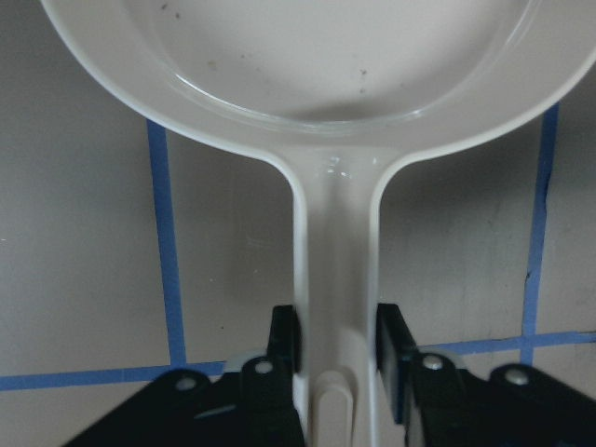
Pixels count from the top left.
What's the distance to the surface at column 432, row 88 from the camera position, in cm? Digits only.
20.3
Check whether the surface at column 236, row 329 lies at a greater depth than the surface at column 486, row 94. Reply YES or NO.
YES
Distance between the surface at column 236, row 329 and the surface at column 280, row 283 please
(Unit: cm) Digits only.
4.1
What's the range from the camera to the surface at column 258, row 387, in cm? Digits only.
10.0
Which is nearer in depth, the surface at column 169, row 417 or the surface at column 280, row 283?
surface at column 169, row 417
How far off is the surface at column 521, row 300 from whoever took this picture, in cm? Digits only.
30.0
